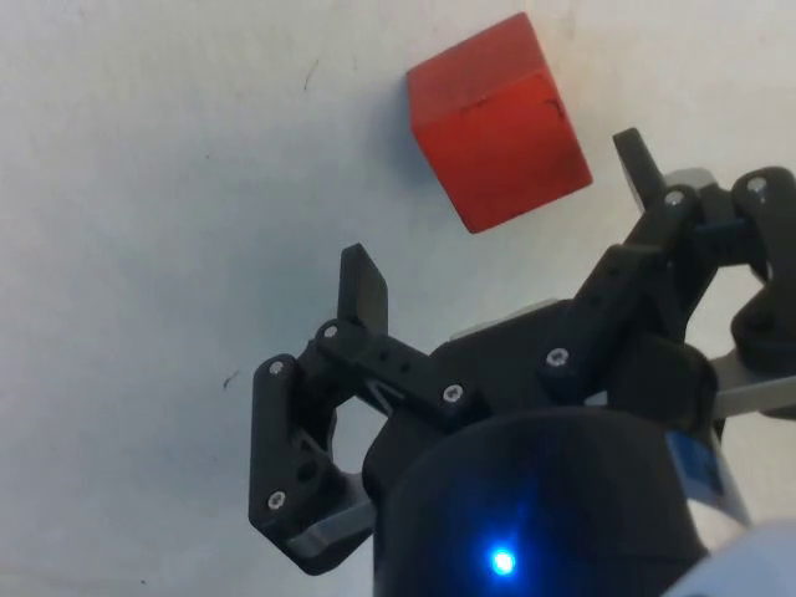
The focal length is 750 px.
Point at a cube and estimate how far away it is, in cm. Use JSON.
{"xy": [499, 120], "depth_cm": 24.9}
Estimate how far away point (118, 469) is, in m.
0.445
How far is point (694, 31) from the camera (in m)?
0.286
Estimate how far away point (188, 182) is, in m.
0.321
